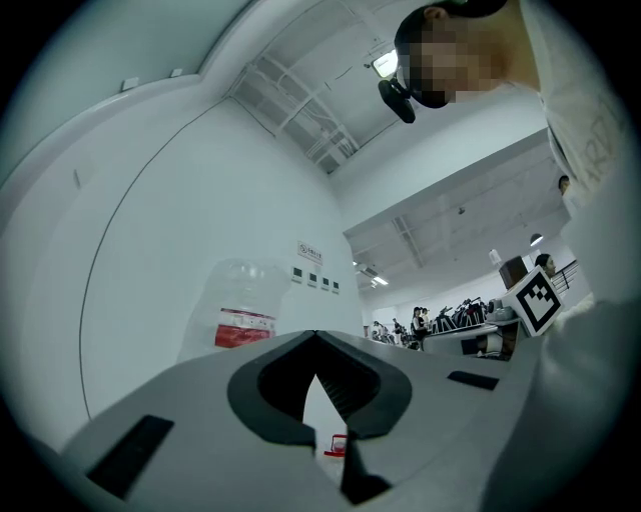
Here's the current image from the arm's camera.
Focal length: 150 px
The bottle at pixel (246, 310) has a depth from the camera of 38 cm.
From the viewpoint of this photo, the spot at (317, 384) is 72 cm away.
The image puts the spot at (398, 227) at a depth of 347 cm.
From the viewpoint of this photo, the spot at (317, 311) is 96 cm away.
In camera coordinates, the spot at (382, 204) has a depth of 149 cm.
